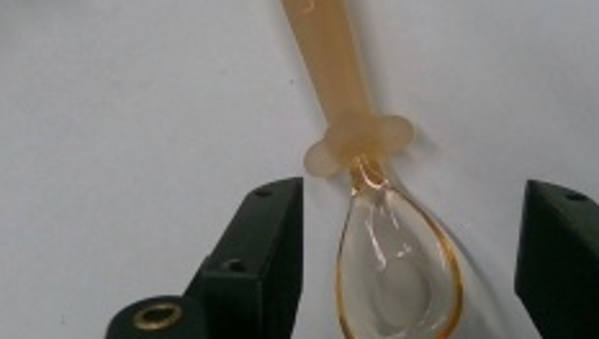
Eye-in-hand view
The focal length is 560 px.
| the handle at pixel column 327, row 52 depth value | 14.2 cm. |
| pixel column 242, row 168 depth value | 15.0 cm. |
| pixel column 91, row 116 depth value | 17.5 cm. |
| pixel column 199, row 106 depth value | 16.4 cm. |
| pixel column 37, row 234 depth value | 16.2 cm. |
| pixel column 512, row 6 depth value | 14.5 cm. |
